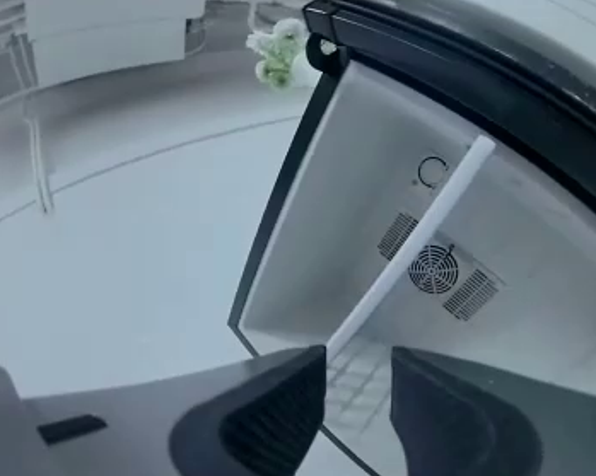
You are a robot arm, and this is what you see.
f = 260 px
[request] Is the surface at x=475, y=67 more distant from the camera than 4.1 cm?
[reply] yes
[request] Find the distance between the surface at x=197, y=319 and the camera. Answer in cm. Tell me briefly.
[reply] The camera is separated from the surface at x=197, y=319 by 67.6 cm.
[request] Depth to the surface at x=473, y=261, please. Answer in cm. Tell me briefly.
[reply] Seen from the camera, the surface at x=473, y=261 lies at a depth of 30.3 cm.
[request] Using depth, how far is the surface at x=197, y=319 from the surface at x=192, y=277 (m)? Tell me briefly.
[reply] Measured in 3D, the distance from the surface at x=197, y=319 to the surface at x=192, y=277 is 0.132 m.
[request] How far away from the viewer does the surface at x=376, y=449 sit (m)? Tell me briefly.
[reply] The estimated depth of the surface at x=376, y=449 from the camera is 0.305 m.
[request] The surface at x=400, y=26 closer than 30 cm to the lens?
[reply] yes
